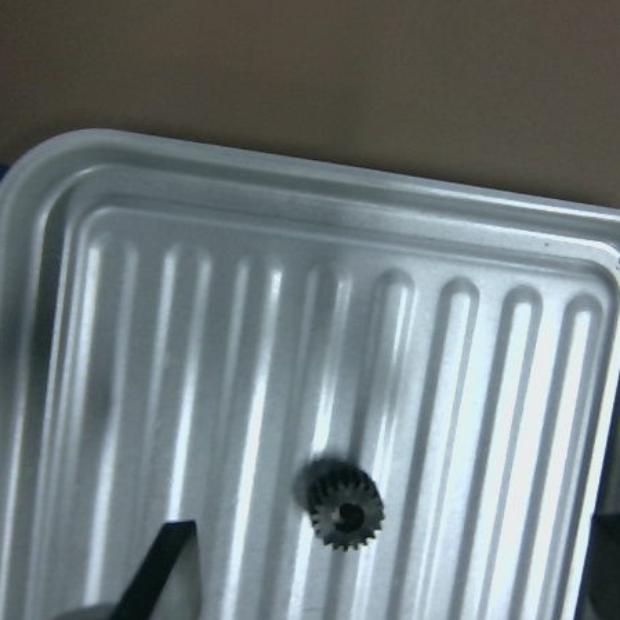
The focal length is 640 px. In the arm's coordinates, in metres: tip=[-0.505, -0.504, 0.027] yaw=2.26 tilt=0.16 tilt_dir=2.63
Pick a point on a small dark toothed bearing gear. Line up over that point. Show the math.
Small dark toothed bearing gear: at (343, 503)
Spot straight below the gripper: (370, 496)
Gap right in the picture ≈ -0.008 m
Gap up in the picture ≈ -0.001 m
Picture right, in the arm's axes = (cos(yaw), sin(yaw)) = (cos(2.26), sin(2.26)) = (-0.636, 0.772)
Picture up, in the arm's axes = (-sin(yaw), cos(yaw)) = (-0.772, -0.636)
Move = gap right × picture right + gap up × picture up = -0.008 × (-0.636, 0.772) + (-0.001) × (-0.772, -0.636) = (0.006, -0.006) m
Target = tip + move = (-0.505, -0.504) + (0.006, -0.006) = (-0.499, -0.510) m
Length of the move = √(0.006² + (-0.006)²) = 0.008 m
Already lined up (within 0.02 m)? 0.008 < 0.02, so yes
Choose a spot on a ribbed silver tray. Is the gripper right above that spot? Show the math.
Ribbed silver tray: at (354, 192)
Spot straight below the gripper: (370, 496)
Gap right in the picture ≈ -0.003 m
Gap up in the picture ≈ 0.088 m
Picture right, in the arm's axes = (cos(yaw), sin(yaw)) = (cos(2.26), sin(2.26)) = (-0.636, 0.772)
Picture up, in the arm's axes = (-sin(yaw), cos(yaw)) = (-0.772, -0.636)
Move = gap right × picture right + gap up × picture up = -0.003 × (-0.636, 0.772) + 0.088 × (-0.772, -0.636) = (-0.066, -0.058) m
Target = tip + move = (-0.505, -0.504) + (-0.066, -0.058) = (-0.571, -0.562) m
Length of the move = √((-0.066)² + (-0.058)²) = 0.088 m
Lined up (within 0.02 m)? 0.088 ≥ 0.02, so no
